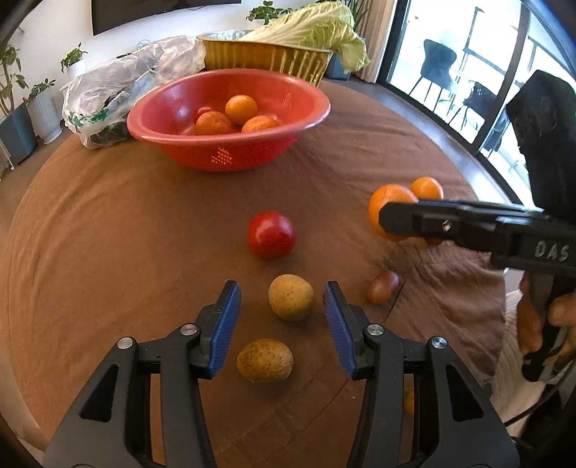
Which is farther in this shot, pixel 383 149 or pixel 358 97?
pixel 358 97

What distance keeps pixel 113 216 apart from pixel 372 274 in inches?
8.44

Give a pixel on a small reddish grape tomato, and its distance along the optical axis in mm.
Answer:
[383, 287], 128 mm

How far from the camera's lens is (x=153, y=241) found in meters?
0.145

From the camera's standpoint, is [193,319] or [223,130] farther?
[223,130]

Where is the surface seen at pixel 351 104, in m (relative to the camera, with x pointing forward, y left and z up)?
(0.333, -0.123, 0.223)

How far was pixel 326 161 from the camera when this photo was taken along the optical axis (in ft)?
0.713

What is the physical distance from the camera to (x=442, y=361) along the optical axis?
0.170 ft

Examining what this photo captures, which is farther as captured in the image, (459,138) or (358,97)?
(459,138)

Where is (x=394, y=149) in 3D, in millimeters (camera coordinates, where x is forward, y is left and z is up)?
(255, -150, 107)

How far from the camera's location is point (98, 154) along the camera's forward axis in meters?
0.200

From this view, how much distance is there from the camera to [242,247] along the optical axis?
0.494 ft

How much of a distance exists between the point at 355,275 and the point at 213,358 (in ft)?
0.365

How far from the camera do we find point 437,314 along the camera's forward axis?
13.0cm

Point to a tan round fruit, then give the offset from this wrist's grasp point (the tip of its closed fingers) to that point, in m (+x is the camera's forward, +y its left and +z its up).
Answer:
[290,297], offset (-0.019, -0.005, 0.000)

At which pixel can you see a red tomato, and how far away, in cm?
(272, 235), 13.2 cm

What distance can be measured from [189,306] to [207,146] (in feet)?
0.330

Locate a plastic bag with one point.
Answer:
[126,82]

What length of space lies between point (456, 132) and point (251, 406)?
2.653m

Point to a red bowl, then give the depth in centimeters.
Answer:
(230, 151), 15.0 centimeters

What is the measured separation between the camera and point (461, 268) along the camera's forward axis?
153 millimetres

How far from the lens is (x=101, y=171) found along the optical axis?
183 mm
